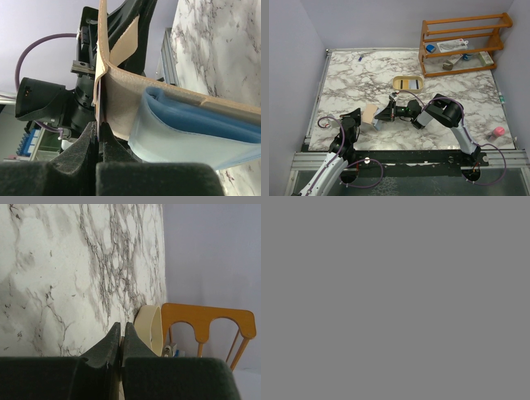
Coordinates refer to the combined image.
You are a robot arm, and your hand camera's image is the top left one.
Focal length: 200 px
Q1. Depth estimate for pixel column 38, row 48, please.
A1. 23.3 inches

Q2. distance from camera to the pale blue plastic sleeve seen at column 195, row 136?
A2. 4.4 inches

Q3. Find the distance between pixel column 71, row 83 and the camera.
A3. 27.3 inches

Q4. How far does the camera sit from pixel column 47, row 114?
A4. 10.0 inches

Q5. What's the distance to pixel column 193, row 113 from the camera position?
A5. 4.1 inches

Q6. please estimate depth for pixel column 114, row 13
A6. 7.9 inches

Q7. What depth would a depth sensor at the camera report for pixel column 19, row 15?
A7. 20.3 inches

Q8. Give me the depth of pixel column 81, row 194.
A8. 2.0 inches

